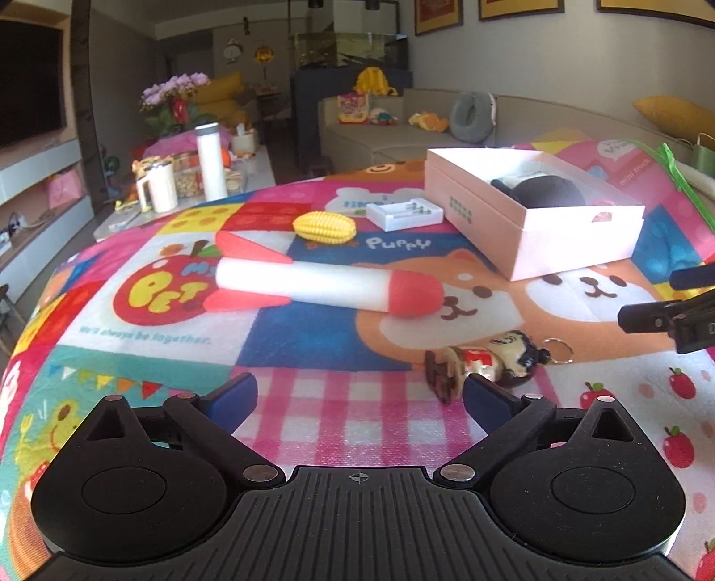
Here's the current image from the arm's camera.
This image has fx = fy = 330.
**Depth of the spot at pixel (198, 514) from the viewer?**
The distance from the camera to the spot at pixel (198, 514) comes out to 4.4cm.

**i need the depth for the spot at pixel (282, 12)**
Measured from the camera, the spot at pixel (282, 12) is 379.4cm away.

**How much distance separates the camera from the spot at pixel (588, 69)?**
The spot at pixel (588, 69) sits 92.9cm from the camera.

